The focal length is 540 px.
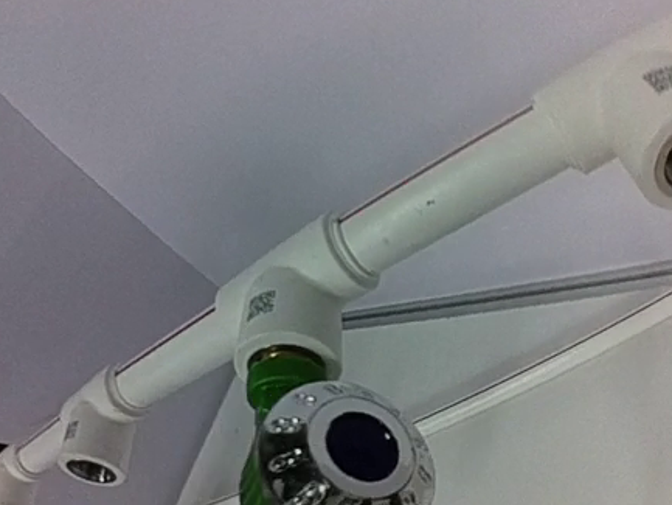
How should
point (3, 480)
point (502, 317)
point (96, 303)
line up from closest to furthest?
point (3, 480) → point (502, 317) → point (96, 303)

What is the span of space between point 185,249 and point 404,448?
87.1cm

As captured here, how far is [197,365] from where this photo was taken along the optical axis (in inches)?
9.51

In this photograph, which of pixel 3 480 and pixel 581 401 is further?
pixel 581 401

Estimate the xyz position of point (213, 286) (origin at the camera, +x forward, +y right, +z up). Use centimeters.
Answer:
(103.3, -24.1, -6.5)

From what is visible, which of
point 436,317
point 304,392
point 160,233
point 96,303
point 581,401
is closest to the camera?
point 304,392

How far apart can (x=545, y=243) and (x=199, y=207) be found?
525 mm

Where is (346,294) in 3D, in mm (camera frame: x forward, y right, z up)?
(207, 4, -16)

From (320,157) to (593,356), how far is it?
0.385 metres

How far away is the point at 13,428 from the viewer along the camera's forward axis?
0.718 m

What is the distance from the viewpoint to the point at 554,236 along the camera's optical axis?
579 millimetres

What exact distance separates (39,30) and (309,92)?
1.379ft

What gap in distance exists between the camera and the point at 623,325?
0.497m

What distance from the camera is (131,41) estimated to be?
594mm

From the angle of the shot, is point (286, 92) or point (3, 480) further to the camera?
point (286, 92)

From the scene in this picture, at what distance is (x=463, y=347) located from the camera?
657mm

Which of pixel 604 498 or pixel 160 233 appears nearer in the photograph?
pixel 604 498

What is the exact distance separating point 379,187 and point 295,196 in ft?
0.431

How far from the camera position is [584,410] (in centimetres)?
47.8

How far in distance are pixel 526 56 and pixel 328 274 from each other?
33.2 centimetres

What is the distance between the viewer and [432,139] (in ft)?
1.794

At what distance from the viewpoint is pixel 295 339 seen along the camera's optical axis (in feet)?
0.612

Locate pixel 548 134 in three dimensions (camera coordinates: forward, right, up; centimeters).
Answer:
(15.9, 6.7, 3.9)
